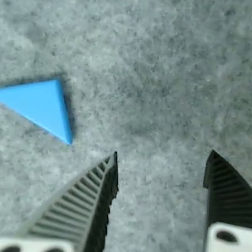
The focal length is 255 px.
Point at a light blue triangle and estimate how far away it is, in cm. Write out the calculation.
Pixel: (39, 104)
Endpoints: (28, 118), (52, 79)
Span in pixels = sqrt((52 - 28)^2 + (118 - 79)^2) = 46 px
Physical span ≈ 2.3 cm
Depth = focal length * physical span / span in pixels = 255 * 2.3 / 46 = 12.8 cm
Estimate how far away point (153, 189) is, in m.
0.144
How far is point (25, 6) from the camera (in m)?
0.121
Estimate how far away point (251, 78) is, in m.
0.131
